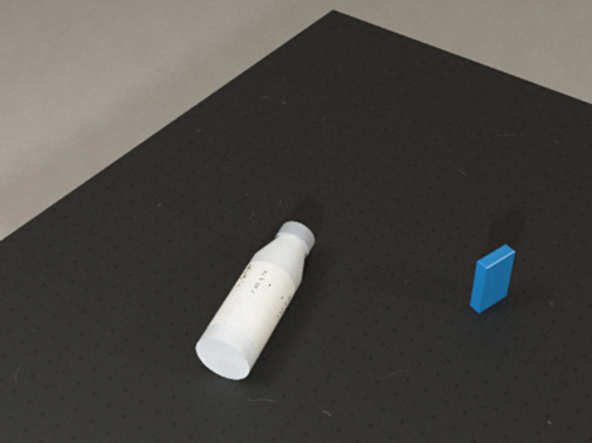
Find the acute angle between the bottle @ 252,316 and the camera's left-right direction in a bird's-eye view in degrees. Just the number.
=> 66
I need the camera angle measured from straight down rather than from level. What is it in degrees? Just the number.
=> 46
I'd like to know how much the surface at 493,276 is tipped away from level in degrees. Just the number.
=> 90
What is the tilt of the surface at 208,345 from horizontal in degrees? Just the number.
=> 90
